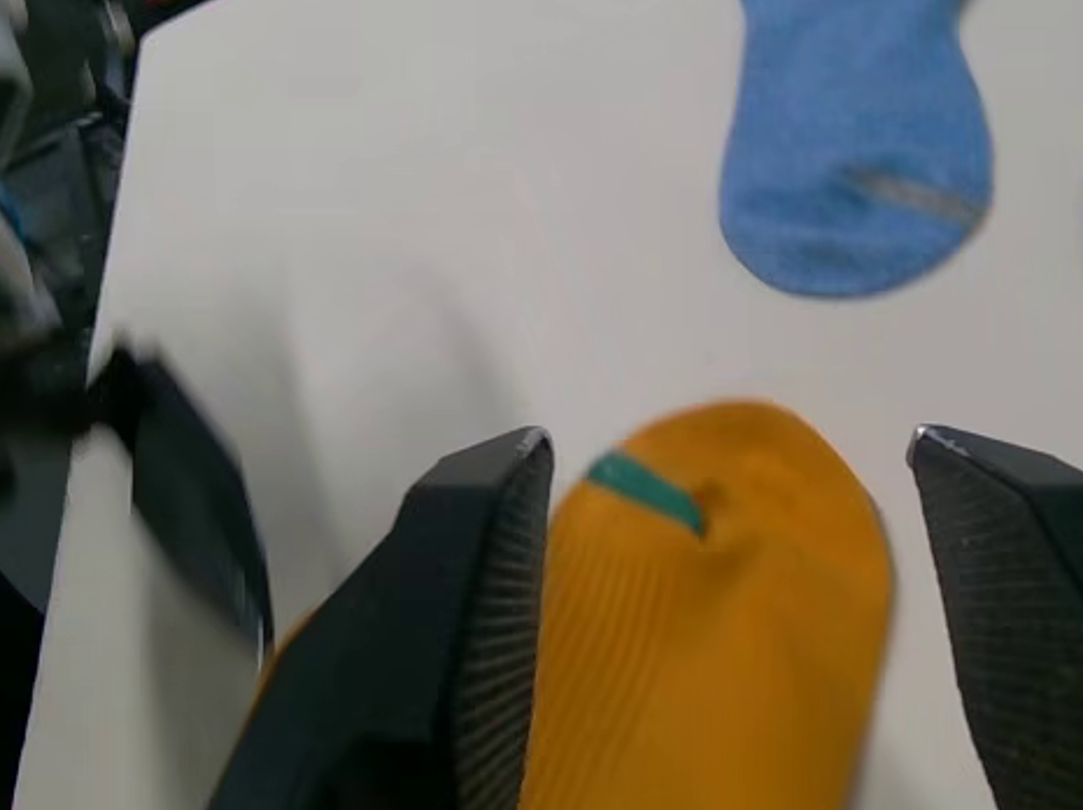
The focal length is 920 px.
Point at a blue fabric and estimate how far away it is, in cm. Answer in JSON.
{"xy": [860, 157], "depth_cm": 27.1}
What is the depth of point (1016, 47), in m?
0.296
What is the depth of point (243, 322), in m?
0.325
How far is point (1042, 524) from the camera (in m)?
0.070
